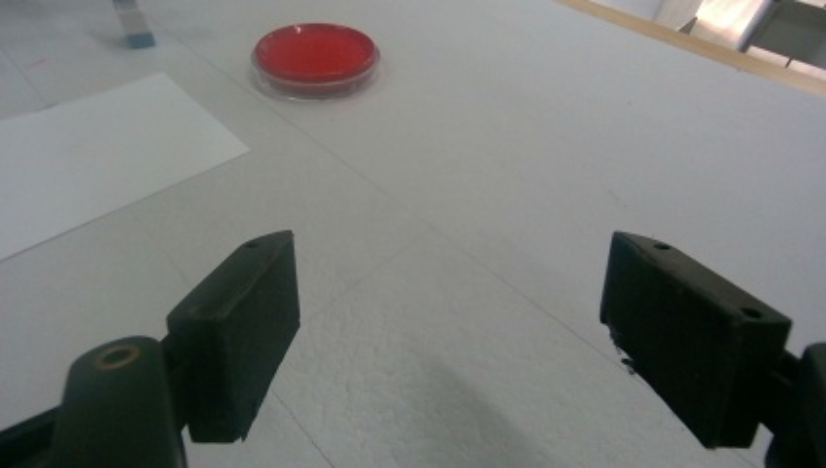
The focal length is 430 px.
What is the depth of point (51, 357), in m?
0.138
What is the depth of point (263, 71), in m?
0.250
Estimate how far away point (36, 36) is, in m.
0.286
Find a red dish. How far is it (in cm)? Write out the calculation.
Position in the image: (314, 59)
Endpoints: (254, 60), (376, 60)
Size in pixels = 376 − 254 = 122 px
True size ≈ 7.4 cm
Distance from the camera = focal length × true size ÷ size in pixels = 430 × 7.4 ÷ 122 = 26.1 cm
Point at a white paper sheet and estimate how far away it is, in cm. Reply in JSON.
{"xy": [110, 147], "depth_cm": 21.2}
